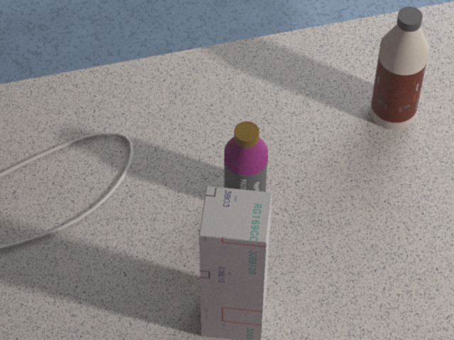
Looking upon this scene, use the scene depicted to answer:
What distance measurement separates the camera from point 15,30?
2.691m

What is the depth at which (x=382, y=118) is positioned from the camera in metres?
1.636

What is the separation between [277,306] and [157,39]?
1.283 meters

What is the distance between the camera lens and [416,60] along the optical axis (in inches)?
60.64

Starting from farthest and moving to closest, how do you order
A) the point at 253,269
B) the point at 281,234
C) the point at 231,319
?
the point at 281,234, the point at 231,319, the point at 253,269

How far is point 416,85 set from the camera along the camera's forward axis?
1581 mm

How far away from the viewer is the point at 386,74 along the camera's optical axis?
1568 mm

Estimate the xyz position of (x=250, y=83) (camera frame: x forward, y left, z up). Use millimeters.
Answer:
(1692, -31, 117)

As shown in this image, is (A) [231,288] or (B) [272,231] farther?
(B) [272,231]

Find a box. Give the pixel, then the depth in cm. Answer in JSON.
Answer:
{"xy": [234, 262], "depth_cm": 132.4}

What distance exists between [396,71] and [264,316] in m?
0.347

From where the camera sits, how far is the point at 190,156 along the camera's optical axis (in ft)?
5.314

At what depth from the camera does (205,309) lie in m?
1.415

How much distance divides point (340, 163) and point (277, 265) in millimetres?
177

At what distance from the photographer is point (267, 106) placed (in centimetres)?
166.9

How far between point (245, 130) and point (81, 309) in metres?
0.288

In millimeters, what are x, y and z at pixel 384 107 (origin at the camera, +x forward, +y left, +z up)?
(1616, -204, 81)
